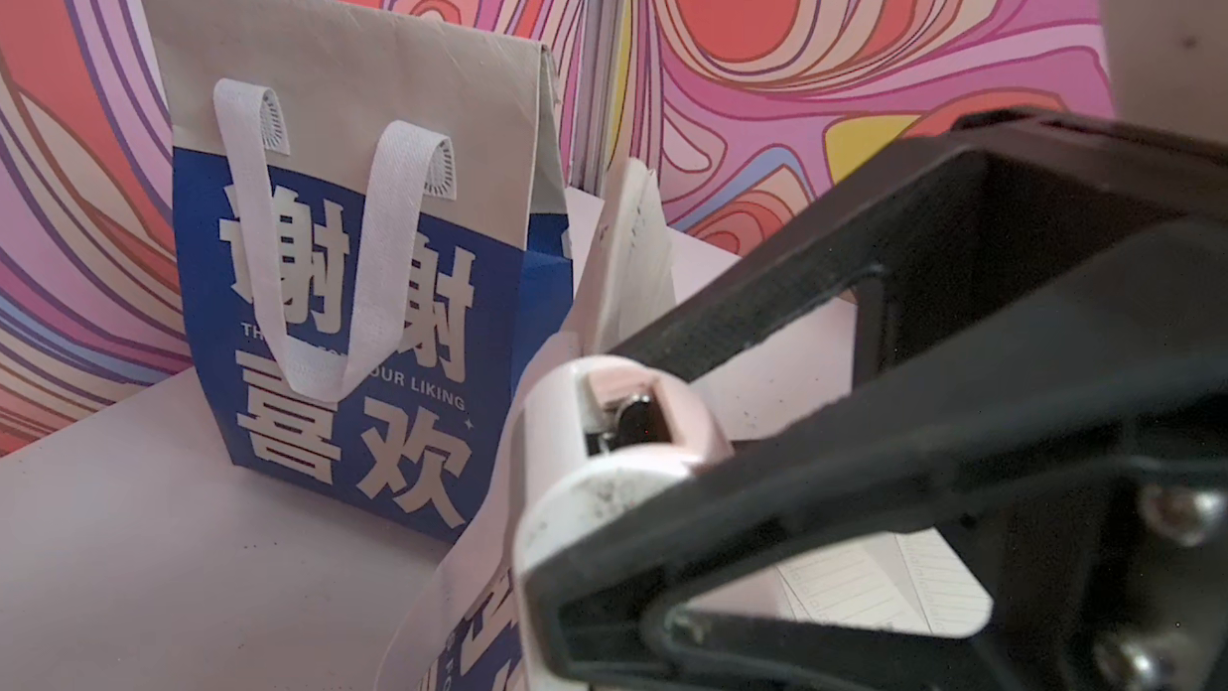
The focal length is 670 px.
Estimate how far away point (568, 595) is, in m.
0.083
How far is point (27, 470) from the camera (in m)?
0.416
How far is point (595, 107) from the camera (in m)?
0.844
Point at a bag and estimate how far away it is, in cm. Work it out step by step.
Position in the image: (368, 173)
Endpoints: (341, 3), (414, 528)
Span in pixels = √((414 - 341)² + (528 - 3)²) = 530 px
Real span ≈ 25.1 cm
Distance = focal length · real span / span in pixels = 670 · 25.1 / 530 = 31.7 cm
